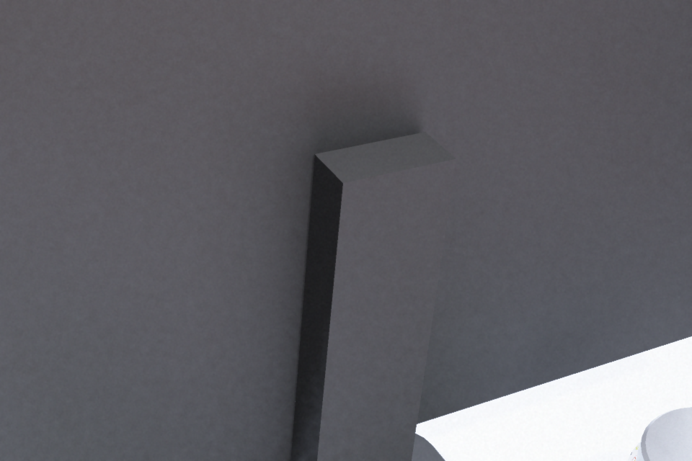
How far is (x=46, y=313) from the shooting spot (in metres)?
0.513

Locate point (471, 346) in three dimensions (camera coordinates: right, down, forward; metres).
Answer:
(0.064, 0.059, 0.656)

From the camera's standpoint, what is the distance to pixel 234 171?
522 mm

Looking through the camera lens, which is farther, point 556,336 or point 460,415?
point 460,415

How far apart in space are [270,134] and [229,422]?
15.2cm

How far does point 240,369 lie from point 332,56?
15.6 cm

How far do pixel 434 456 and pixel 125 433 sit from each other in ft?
0.868

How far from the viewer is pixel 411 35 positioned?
530mm

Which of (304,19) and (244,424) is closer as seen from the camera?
(304,19)

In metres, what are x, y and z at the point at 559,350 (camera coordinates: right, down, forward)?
(0.116, 0.065, 0.695)

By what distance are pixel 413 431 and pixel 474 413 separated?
8.36 inches

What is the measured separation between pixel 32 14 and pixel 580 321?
364 mm

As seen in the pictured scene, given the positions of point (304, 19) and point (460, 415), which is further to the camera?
point (460, 415)

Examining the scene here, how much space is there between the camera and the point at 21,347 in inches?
20.31

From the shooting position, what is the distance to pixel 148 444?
57.9cm

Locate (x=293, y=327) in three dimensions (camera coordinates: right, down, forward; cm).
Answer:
(-2.4, 4.4, 58.6)

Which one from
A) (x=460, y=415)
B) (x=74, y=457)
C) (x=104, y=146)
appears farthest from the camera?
(x=460, y=415)

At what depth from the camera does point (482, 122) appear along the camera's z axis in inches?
22.69

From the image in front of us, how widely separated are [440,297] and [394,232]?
0.289 ft

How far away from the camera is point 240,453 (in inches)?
24.14

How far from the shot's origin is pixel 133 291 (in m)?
0.529

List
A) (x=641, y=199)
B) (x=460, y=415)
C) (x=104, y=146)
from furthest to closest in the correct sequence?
(x=460, y=415) → (x=641, y=199) → (x=104, y=146)

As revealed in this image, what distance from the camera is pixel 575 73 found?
23.18 inches
